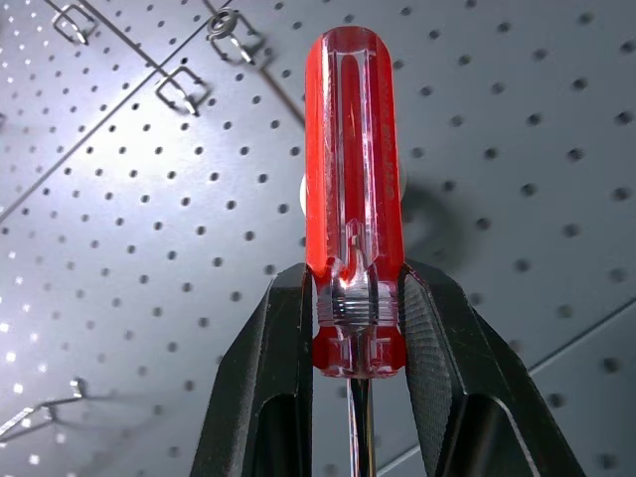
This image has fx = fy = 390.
Of the point at 66,161 and the point at 214,298, the one nearer the lens is the point at 214,298.
Between the point at 293,151 and the point at 626,270, the one more in the foreground is the point at 626,270.
From the lens, the point at 552,316 is about 0.163 m away.
From where the picture was taken, the point at 361,429 is about 0.093 m away.
